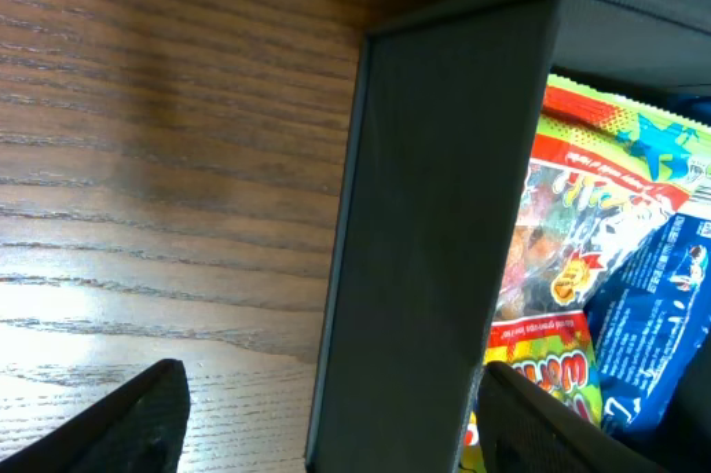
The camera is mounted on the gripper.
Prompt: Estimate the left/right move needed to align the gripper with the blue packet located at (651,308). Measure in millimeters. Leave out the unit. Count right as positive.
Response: 144

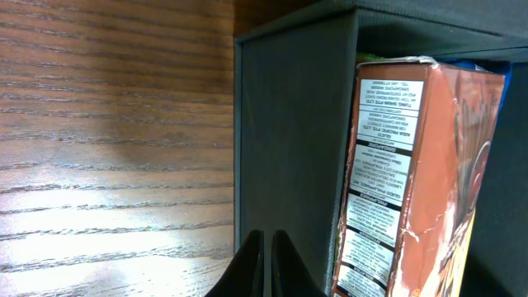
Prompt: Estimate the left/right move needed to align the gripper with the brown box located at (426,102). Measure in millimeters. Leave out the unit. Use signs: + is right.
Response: 44

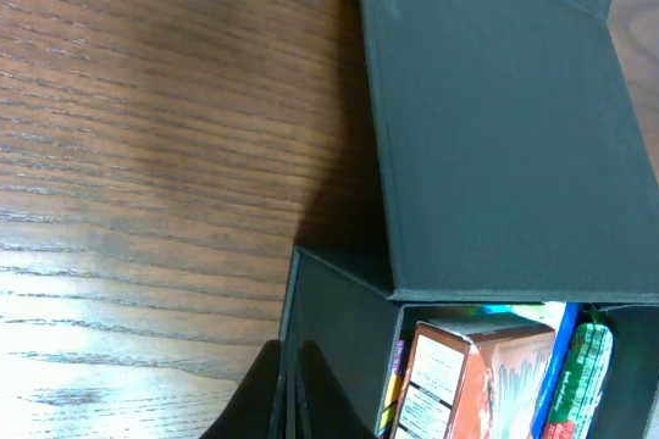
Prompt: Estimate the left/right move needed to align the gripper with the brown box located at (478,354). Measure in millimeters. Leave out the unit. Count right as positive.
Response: 69

